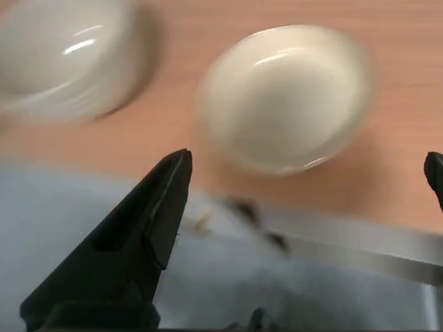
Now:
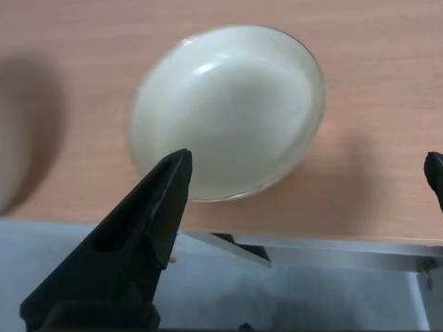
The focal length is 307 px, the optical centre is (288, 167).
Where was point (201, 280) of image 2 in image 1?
[221, 265]
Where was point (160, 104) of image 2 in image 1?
[224, 88]
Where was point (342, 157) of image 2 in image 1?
[379, 149]
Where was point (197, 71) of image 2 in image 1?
[257, 63]
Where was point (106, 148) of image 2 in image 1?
[171, 122]
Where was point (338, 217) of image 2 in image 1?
[370, 201]
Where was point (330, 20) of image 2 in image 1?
[380, 28]
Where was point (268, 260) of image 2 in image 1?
[288, 251]
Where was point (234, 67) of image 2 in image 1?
[290, 62]
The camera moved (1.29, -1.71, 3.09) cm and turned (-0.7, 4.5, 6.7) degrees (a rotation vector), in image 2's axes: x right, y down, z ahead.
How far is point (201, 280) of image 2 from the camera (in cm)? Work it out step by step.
Same point in image 1: (221, 265)
Lens distortion: small
Corrected for the turn = (221, 265) rotated by (0.7, -4.5, -6.7) degrees = (208, 271)
Parallax in y = 271 − 280 = -9 px, too small to triangulate
Depth by eye ≈ 100.2 cm
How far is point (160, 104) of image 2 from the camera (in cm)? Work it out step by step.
Same point in image 1: (224, 88)
Lens distortion: small
Corrected for the turn = (224, 88) rotated by (0.7, -4.5, -6.7) degrees = (189, 92)
Parallax in x = 189 − 160 = 29 px
Pixels from centre = 189 − 288 = -99 px
Depth = (focal length × move right − pixels from centre × move ahead) / parallax = (307 × 1.29 − (-99) × 3.09) / 29 = (396.03 − (-305.91)) / 29 = 701.94 / 29 = 24.2 cm
